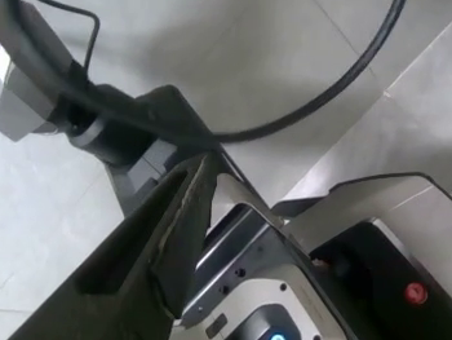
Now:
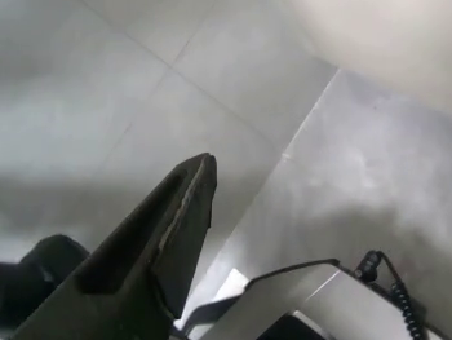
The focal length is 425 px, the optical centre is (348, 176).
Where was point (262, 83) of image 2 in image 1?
[377, 7]
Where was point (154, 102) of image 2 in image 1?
[266, 1]
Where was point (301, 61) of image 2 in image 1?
out of view
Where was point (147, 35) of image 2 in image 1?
out of view
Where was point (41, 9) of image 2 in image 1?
out of view
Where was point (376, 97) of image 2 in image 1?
out of view
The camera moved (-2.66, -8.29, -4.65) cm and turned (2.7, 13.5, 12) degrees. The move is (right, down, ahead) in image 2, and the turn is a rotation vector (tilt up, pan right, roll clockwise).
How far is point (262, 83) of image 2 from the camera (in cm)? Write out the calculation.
Match in image 1: (377, 7)
Lens distortion: small
Corrected for the turn = (377, 7) rotated by (-2.7, -13.5, -12) degrees = (243, 35)
Parallax in y = 35 − 83 = -48 px
Pixels from centre = 35 − 176 = -141 px
Depth = (focal length × move down − pixels from centre × move ahead) ÷ parallax = (425 × (-8.29) − (-141) × (-4.65)) ÷ (-48) = (-3523.25 − 655.65) ÷ (-48) = -4178.9 ÷ (-48) = 87.1 cm
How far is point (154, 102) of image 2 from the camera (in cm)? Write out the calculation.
Match in image 1: (266, 1)
Lens distortion: small
Corrected for the turn = (266, 1) rotated by (-2.7, -13.5, -12) degrees = (122, 43)
Parallax in y = 43 − 102 = -59 px
Pixels from centre = 43 − 176 = -133 px
Depth = (focal length × move down − pixels from centre × move ahead) ÷ parallax = (425 × (-8.29) − (-133) × (-4.65)) ÷ (-59) = (-3523.25 − 618.45) ÷ (-59) = -4141.7 ÷ (-59) = 70.2 cm
